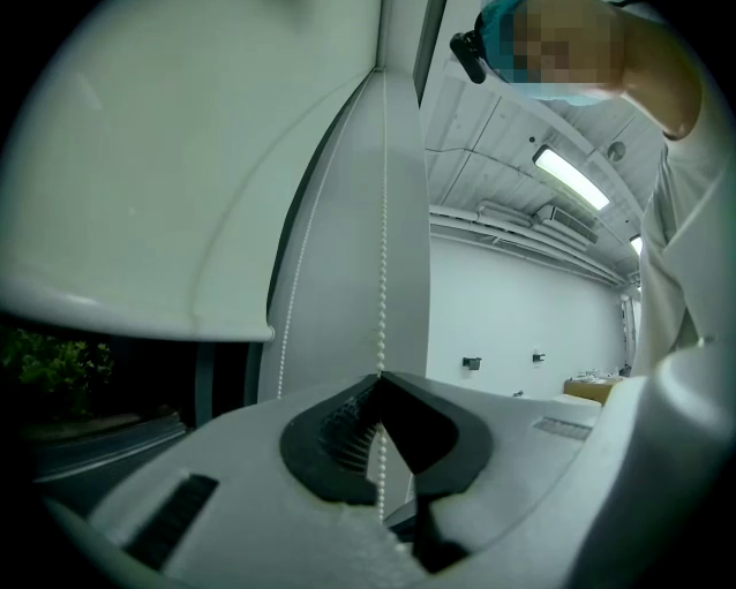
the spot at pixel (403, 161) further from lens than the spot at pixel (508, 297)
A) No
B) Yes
A
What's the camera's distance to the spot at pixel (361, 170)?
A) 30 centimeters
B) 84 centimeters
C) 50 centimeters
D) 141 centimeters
A
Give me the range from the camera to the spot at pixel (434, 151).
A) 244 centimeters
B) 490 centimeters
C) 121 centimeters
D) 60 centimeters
C
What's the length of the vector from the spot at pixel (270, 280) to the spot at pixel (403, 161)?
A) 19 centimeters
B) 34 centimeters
B
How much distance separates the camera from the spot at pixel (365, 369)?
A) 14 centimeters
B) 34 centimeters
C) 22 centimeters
C
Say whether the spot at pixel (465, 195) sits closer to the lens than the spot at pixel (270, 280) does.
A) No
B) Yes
A
